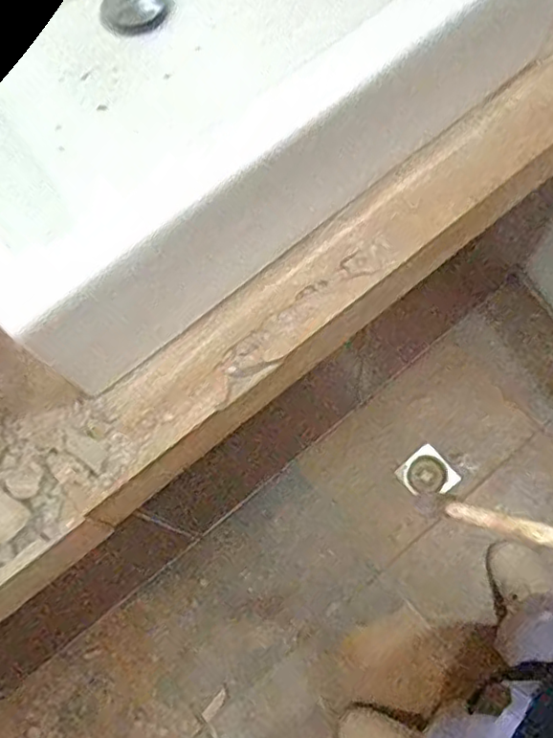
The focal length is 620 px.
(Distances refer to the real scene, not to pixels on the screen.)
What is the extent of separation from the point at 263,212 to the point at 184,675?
1.013 metres

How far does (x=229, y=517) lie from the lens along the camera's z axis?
1315 mm

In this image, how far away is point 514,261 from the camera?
4.613ft

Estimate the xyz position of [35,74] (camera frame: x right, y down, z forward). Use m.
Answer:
(-0.242, -0.296, 0.653)

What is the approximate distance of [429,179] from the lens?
0.628 metres

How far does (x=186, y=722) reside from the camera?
121.0 centimetres

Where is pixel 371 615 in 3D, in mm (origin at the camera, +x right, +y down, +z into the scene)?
(196, 508, 1252)

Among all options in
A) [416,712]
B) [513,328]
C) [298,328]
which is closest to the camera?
[298,328]

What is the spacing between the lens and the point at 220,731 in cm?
119.7

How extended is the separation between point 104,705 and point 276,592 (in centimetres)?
40.6

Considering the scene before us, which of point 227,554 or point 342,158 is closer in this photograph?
point 342,158

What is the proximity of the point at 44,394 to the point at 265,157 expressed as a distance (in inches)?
11.78

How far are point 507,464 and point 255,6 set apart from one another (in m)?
1.036

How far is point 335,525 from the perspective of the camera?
1315 millimetres

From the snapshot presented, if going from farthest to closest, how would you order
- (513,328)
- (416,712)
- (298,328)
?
(513,328), (416,712), (298,328)

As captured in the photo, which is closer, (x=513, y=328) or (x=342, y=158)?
(x=342, y=158)

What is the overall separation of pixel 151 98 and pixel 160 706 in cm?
111.3

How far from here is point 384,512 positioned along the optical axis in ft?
4.326

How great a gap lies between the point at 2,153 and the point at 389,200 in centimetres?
36.8

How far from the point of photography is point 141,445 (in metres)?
0.559

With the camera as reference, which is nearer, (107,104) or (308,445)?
(107,104)

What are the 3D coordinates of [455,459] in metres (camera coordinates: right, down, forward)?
(0.394, 0.200, 1.346)

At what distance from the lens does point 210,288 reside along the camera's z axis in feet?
1.942
